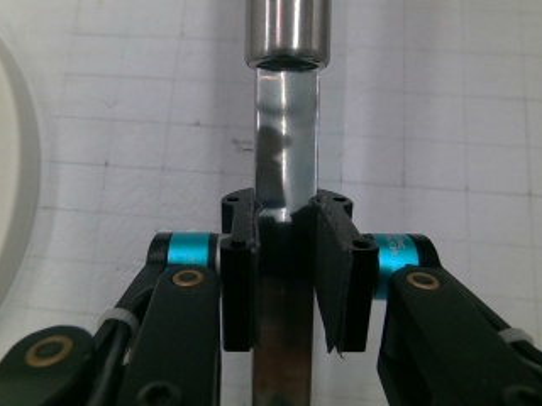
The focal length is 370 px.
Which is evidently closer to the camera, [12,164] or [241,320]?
[241,320]

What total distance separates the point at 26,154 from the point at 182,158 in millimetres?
61

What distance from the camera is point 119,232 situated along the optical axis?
14.2 cm

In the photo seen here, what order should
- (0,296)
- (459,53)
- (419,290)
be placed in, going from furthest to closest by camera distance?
1. (459,53)
2. (0,296)
3. (419,290)

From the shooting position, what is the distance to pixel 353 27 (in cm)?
15.9

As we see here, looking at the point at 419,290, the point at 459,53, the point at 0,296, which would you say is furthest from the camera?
the point at 459,53

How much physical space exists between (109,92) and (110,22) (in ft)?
0.108

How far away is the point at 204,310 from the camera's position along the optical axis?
0.061 meters

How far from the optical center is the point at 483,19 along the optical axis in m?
0.160

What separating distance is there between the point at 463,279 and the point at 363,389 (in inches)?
2.18

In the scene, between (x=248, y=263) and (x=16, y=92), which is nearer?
(x=248, y=263)

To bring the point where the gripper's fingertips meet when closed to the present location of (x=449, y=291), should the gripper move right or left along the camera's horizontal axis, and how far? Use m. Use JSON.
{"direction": "right", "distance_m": 0.029}

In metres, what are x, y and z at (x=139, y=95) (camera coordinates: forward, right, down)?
(0.152, -0.056, -0.045)

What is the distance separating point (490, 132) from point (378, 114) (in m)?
0.045

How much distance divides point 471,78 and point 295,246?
121mm

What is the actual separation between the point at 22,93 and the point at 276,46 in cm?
12.3

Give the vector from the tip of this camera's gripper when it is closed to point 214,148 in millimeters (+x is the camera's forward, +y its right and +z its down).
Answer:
(35, -25, -30)

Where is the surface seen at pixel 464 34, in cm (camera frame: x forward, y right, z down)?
(15.9, 8.1, -7.1)

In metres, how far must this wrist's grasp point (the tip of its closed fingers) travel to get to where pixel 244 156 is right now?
0.045

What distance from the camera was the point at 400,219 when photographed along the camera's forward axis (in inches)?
5.73

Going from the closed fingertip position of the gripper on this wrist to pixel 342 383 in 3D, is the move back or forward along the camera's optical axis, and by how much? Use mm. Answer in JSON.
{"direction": "forward", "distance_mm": 20}

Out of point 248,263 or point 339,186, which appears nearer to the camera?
point 248,263

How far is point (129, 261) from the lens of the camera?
0.140m

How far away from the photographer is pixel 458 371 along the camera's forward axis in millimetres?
50

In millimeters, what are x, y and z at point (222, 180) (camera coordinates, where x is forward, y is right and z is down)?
(146, -19, -9)

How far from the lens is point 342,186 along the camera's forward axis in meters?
0.147

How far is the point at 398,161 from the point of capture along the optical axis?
5.88 inches
